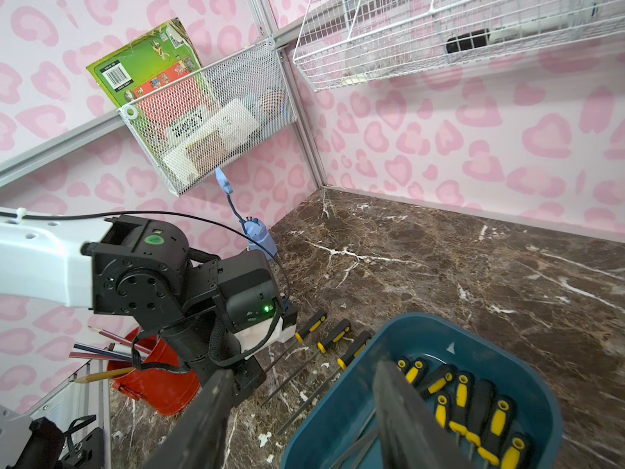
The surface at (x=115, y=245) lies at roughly 19.9 cm from the camera.
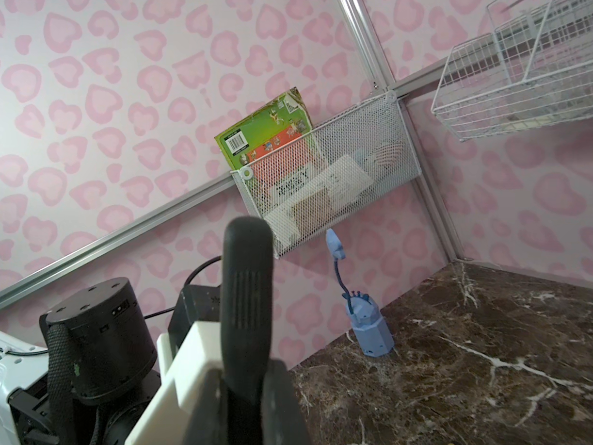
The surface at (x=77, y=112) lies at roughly 56.9 cm from the camera.
